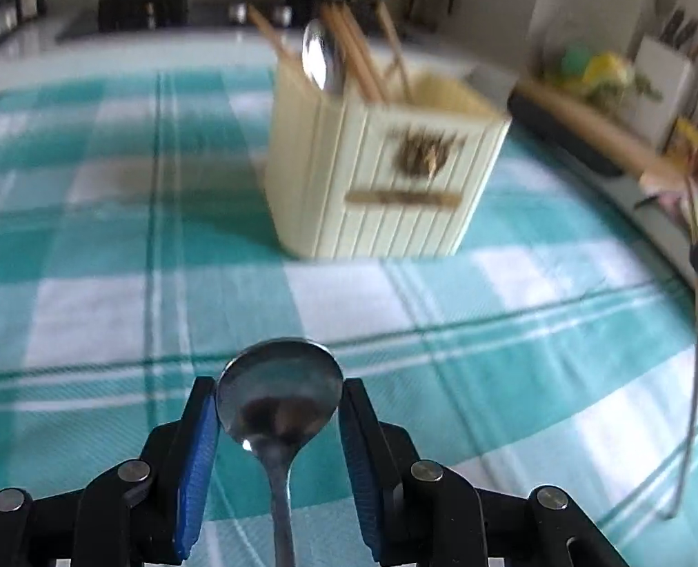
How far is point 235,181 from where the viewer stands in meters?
0.379

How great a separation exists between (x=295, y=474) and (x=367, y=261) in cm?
18.1

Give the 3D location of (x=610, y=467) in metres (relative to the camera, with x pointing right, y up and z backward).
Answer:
(0.192, -0.127, -0.242)

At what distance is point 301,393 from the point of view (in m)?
0.109

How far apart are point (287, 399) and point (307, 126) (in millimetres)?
196

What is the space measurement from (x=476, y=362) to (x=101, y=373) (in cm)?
24.1

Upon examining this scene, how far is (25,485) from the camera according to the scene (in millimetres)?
149

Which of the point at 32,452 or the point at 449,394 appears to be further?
the point at 449,394

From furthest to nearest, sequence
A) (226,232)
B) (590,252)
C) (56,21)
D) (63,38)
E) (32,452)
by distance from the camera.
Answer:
(56,21) → (63,38) → (590,252) → (226,232) → (32,452)

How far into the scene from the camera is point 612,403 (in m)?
0.286

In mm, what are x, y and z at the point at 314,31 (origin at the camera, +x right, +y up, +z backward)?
(-21, 206, -306)

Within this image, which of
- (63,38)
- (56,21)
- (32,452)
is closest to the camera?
(32,452)

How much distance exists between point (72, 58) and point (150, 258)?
1.486ft

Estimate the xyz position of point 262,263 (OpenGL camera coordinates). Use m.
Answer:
(-0.063, 0.015, -0.307)

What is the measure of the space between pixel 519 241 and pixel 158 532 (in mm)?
420

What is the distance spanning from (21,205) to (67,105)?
0.805 ft

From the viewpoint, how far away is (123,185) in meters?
0.340

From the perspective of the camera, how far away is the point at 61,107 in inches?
17.23

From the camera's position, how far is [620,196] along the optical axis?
53.8 centimetres

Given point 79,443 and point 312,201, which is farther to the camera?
point 312,201

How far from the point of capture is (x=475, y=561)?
5.3 centimetres

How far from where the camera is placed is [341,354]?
0.264m

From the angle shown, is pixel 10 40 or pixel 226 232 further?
pixel 10 40
